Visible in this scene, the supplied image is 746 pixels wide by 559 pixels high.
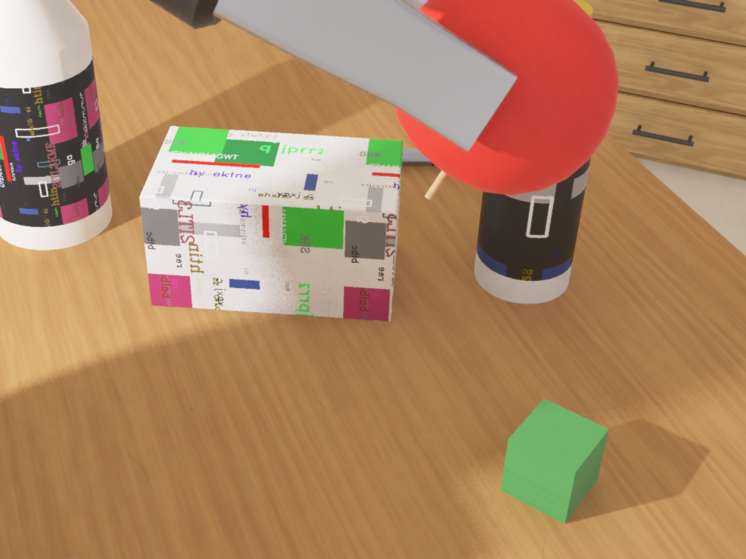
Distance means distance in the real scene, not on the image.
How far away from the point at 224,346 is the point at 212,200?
73 mm

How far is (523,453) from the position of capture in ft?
1.474

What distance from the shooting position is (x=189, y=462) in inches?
18.73

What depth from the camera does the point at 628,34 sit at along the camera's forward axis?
224.2 cm

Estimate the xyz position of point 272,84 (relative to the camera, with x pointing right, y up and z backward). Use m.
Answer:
(-0.070, 0.136, -0.764)

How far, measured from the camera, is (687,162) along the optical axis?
2351mm

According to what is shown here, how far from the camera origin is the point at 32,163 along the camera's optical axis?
56.5cm

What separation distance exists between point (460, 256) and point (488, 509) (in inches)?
7.18

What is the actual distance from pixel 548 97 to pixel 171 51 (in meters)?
0.558

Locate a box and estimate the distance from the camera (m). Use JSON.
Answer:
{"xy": [273, 223], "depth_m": 0.526}

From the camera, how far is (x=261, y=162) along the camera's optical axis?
1.804ft

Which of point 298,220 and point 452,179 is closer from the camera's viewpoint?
point 298,220

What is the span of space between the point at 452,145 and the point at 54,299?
32.3cm

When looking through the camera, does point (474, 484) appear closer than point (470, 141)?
No

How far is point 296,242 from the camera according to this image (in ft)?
1.745

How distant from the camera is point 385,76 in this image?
0.276 metres

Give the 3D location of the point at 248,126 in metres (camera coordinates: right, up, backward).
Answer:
(-0.081, 0.100, -0.716)

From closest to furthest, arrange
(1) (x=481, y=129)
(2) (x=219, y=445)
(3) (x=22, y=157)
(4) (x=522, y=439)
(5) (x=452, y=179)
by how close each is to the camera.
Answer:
(1) (x=481, y=129), (4) (x=522, y=439), (2) (x=219, y=445), (3) (x=22, y=157), (5) (x=452, y=179)
